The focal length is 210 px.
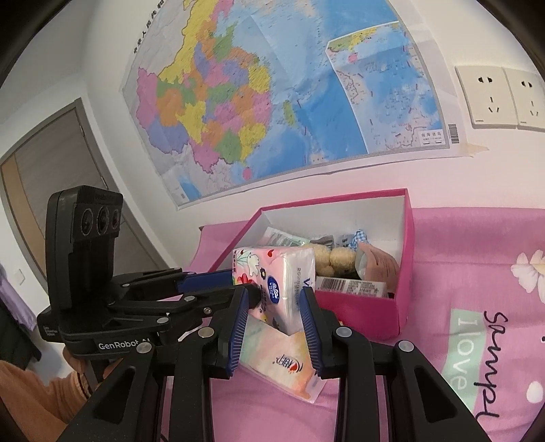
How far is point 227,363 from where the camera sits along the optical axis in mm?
65

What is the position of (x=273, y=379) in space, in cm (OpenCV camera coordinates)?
(0.0, 13.9, 17.5)

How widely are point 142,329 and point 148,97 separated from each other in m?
0.736

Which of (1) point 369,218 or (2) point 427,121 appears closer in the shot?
(2) point 427,121

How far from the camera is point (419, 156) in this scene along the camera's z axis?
233 mm

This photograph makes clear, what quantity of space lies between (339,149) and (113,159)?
1.499 metres

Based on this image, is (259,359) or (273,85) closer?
(259,359)

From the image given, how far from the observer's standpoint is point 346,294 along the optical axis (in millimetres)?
173

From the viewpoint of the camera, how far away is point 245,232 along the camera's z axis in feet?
1.282

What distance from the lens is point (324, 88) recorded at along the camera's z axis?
248 mm

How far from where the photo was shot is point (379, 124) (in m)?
0.240

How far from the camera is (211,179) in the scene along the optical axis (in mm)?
553

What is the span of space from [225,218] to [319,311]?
583 mm

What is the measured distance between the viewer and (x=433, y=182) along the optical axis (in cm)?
24.0

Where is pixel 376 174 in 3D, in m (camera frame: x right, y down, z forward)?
(0.163, -0.104, 0.295)

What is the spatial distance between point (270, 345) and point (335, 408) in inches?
4.02

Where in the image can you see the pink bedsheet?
[477,257]

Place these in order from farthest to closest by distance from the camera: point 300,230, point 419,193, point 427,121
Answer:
point 300,230 > point 419,193 > point 427,121
